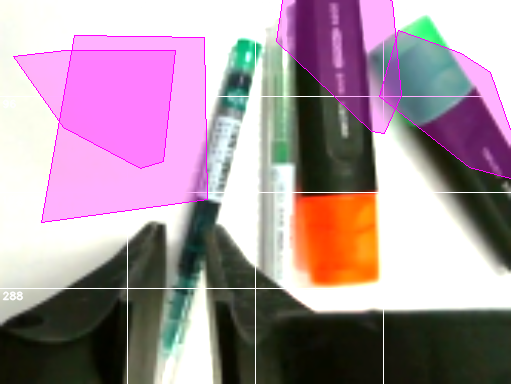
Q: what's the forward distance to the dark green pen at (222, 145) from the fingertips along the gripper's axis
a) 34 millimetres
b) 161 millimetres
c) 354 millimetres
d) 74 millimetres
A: a)
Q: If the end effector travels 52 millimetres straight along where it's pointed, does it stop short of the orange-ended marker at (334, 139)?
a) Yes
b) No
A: b)
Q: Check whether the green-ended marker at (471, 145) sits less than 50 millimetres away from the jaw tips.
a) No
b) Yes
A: a)
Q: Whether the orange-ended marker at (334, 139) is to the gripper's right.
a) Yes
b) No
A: a)
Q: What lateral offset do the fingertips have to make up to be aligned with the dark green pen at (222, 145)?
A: 14 millimetres to the right.
